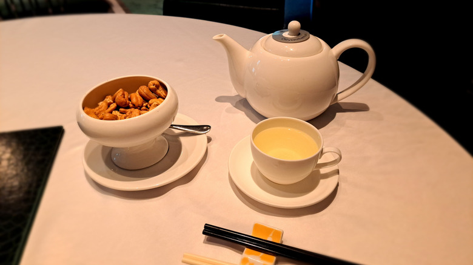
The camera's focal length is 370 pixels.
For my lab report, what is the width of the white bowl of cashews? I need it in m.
0.113 m.
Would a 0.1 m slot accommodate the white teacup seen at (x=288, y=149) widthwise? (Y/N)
Y.
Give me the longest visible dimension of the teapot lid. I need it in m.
0.077 m.
